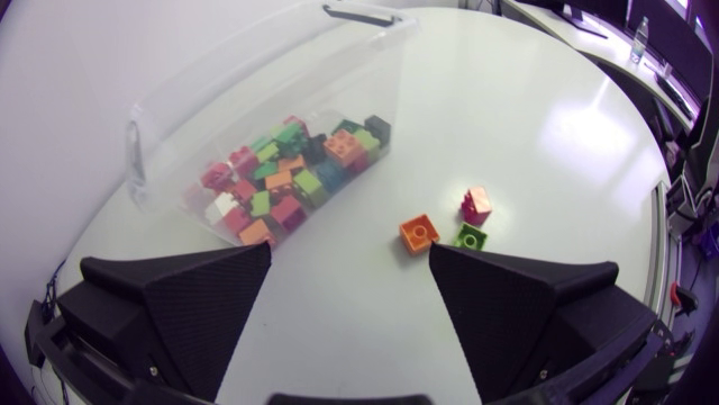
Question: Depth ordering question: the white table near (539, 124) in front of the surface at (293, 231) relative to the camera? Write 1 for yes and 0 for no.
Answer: 0

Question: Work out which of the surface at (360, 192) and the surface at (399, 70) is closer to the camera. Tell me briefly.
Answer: Going with the surface at (399, 70).

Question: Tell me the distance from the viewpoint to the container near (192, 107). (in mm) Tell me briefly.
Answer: Roughly 254 millimetres.

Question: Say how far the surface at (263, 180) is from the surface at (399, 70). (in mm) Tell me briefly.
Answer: Close to 171 millimetres.

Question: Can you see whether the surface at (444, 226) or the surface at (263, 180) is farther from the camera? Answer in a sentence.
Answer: The surface at (444, 226) is deeper.

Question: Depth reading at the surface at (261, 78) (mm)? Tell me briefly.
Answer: 300 millimetres from the camera.

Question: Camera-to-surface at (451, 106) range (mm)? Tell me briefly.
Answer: 378 millimetres, roughly.

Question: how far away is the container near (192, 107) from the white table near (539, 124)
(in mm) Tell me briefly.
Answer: Looks like 518 millimetres.

